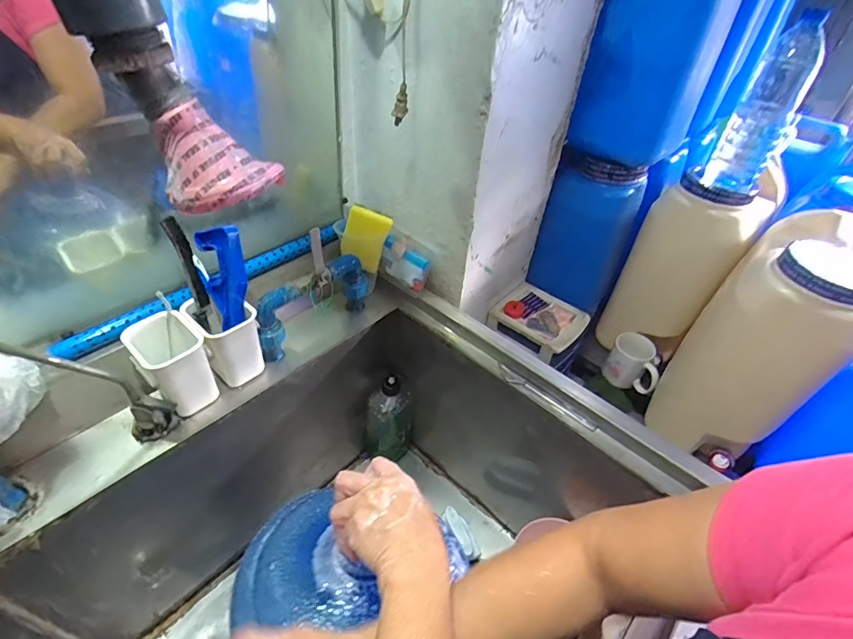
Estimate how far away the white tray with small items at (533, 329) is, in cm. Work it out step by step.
Edge pixels: (493, 306), (575, 351)
Real size: about 18.9 cm
Size in pixels = sqrt((575 - 493)^2 + (351 - 306)^2) = 94 px
Focal length: about 440 px
Distance = focal length * real size / size in pixels = 440 * 18.9 / 94 = 88.5 cm
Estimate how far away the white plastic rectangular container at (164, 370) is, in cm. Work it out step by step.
Edge pixels: (148, 317), (204, 408)
Real size: about 13.9 cm
Size in pixels = sqrt((204 - 148)^2 + (408 - 317)^2) = 107 px
Distance = focal length * real size / size in pixels = 440 * 13.9 / 107 = 57.2 cm
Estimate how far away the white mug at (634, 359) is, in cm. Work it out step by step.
Edge pixels: (639, 333), (639, 393)
Real size: about 12.8 cm
Size in pixels = 393 - 333 = 60 px
Distance = focal length * real size / size in pixels = 440 * 12.8 / 60 = 93.9 cm
